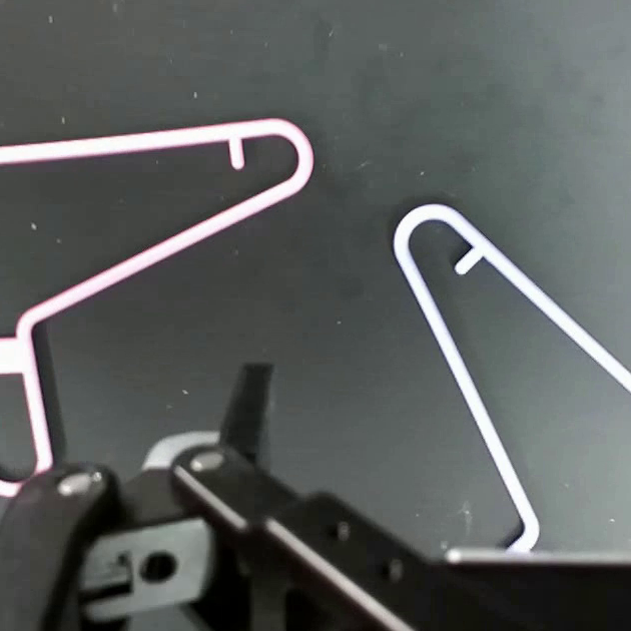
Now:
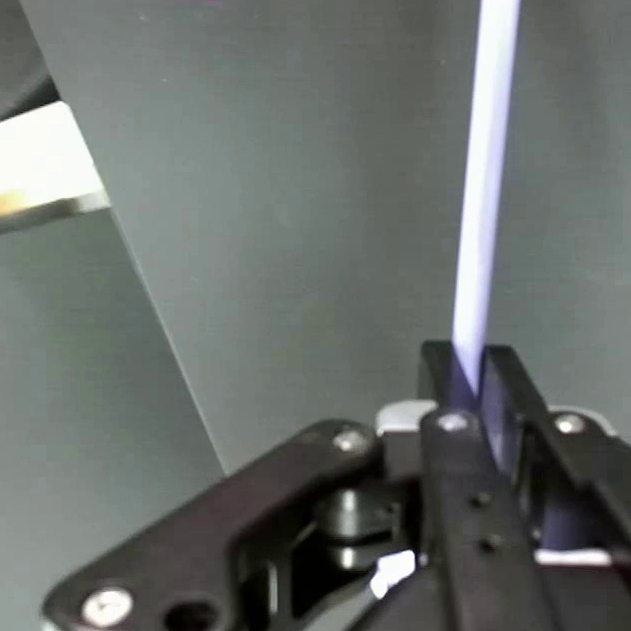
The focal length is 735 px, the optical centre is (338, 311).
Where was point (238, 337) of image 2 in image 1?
out of view
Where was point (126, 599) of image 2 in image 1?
on the gripper
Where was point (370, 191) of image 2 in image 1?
hidden
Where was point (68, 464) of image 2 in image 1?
out of view
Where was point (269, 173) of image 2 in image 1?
hidden
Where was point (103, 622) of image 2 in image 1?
on the gripper
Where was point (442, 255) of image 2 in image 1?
hidden
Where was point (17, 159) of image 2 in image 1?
out of view
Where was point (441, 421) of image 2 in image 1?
on the gripper
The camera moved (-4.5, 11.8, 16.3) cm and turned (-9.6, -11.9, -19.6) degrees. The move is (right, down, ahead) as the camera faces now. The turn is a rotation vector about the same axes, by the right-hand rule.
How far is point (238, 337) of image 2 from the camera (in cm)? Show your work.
Match in image 1: out of view, so can't triangulate
Depth ~ 35.5 cm
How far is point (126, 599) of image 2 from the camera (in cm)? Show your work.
Match in image 1: it moves with the camera, so can't triangulate
Depth ~ 8.4 cm
